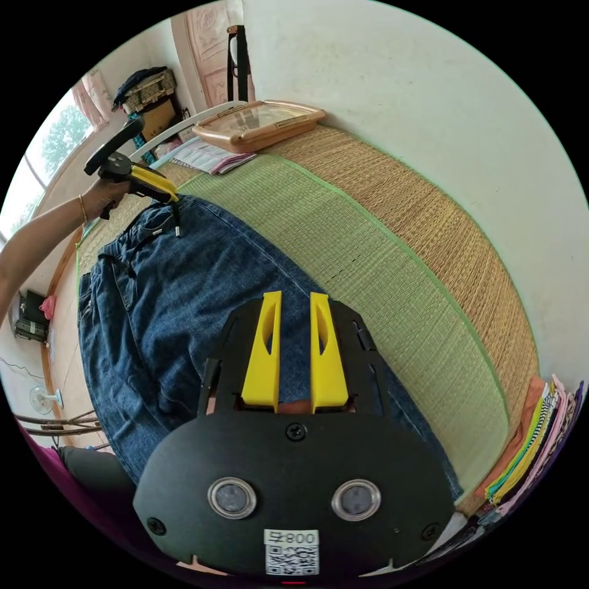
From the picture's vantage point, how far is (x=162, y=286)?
0.312m

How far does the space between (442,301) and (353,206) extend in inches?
11.41

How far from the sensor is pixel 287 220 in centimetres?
34.8

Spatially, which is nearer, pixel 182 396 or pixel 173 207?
pixel 182 396

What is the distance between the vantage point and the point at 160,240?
0.324 meters

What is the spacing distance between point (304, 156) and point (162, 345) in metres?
0.614

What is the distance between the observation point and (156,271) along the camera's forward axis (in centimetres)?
30.9

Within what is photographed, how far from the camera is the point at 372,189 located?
1.207 ft

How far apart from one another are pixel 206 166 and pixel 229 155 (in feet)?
0.272

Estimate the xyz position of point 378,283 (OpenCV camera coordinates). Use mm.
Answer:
(154, -34, 304)

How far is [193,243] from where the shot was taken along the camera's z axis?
326mm

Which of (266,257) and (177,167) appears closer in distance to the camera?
(266,257)

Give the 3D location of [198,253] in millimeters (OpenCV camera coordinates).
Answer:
(-209, -101, 322)

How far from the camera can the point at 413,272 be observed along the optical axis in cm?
30.6

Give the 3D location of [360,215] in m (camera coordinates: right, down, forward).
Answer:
(0.143, -0.192, 0.344)

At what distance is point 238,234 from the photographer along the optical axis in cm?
33.3

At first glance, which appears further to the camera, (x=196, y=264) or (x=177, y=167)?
(x=177, y=167)

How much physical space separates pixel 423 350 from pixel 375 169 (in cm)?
49.8

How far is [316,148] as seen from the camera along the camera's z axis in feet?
1.405

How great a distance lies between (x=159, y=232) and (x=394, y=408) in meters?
0.643

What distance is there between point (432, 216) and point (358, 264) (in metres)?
0.292
